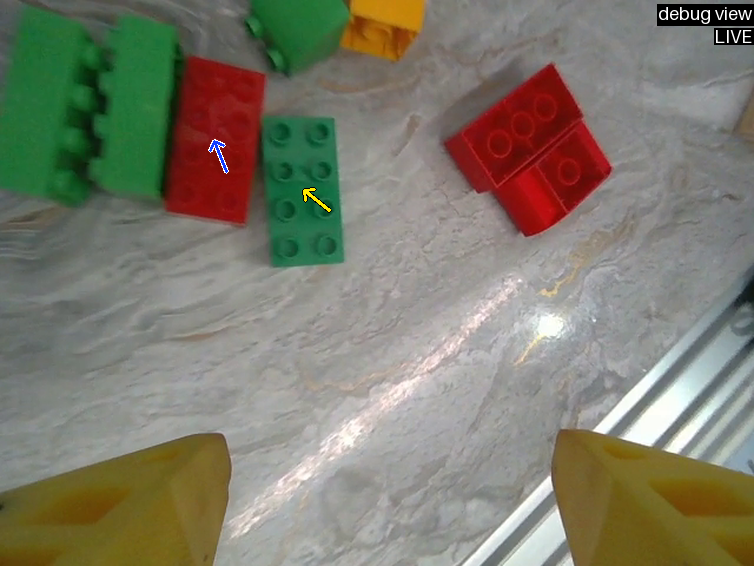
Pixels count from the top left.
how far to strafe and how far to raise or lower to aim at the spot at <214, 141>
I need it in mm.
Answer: Jog 71 millimetres to the left and 43 millimetres up.
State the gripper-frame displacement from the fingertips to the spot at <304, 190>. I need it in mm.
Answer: Looks like 36 millimetres to the left, 22 millimetres up and 127 millimetres forward.
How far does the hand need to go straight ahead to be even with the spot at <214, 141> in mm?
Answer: Close to 124 millimetres.
